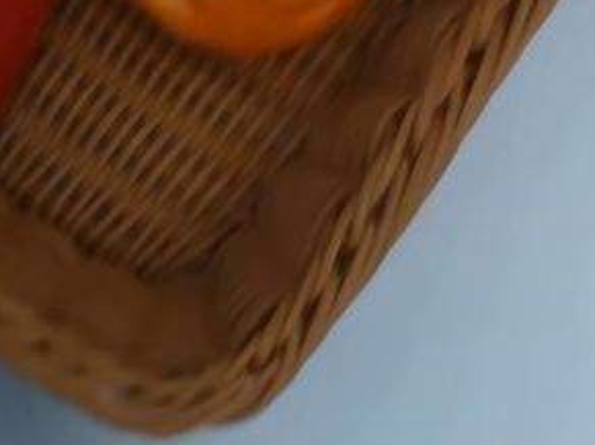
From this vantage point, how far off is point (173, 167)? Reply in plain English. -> I'd say 336 millimeters.
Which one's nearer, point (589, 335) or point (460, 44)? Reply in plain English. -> Point (460, 44) is closer to the camera.
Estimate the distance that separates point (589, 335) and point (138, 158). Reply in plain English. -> Around 127 millimeters.
